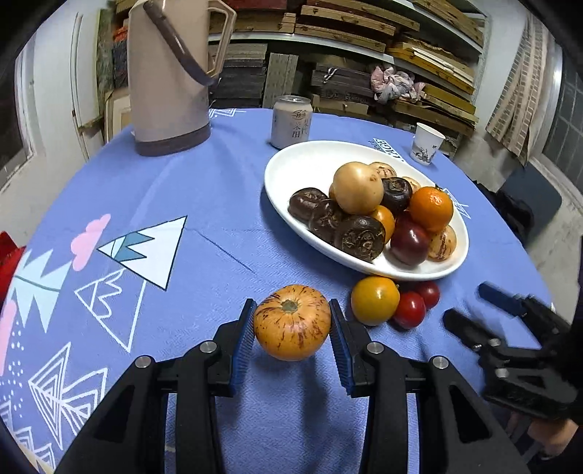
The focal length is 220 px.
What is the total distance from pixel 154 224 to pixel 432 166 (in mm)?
551

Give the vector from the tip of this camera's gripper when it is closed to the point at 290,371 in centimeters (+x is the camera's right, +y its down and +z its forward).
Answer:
(-0.1, 4.9, 0.6)

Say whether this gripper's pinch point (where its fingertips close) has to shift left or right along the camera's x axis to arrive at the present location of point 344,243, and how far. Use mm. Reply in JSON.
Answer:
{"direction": "right", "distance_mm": 41}

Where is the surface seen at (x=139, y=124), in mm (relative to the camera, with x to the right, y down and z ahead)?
(-267, -215, 278)

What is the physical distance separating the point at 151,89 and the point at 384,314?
1.389ft

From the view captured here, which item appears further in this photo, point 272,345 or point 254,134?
point 254,134

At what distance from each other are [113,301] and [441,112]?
1705mm

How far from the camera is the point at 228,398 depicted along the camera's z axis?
0.12 metres

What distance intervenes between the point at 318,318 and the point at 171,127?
0.37 meters

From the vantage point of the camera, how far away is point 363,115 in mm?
1173

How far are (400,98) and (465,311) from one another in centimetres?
134.3

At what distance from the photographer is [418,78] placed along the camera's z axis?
0.97m

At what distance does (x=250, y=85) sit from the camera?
1028 millimetres

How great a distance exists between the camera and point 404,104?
1.00m

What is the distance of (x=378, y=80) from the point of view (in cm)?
97.3

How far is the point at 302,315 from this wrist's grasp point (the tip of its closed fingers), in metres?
0.03

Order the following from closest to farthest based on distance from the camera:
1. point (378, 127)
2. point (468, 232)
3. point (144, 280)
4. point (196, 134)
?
point (144, 280), point (468, 232), point (196, 134), point (378, 127)

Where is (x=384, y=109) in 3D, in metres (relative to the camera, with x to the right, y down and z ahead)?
(0.579, -0.876, 1.129)

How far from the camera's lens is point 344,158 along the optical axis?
322mm

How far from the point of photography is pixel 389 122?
1190mm

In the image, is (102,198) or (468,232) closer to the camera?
(102,198)

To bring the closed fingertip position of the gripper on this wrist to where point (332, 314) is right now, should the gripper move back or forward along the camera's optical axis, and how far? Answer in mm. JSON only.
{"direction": "back", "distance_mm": 25}

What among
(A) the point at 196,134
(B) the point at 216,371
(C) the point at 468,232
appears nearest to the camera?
(B) the point at 216,371

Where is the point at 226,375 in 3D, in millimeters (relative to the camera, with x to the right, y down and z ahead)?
(-22, 43, 65)

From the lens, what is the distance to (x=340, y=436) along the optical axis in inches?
4.16

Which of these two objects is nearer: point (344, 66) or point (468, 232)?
point (468, 232)

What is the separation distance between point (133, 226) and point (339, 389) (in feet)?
0.82
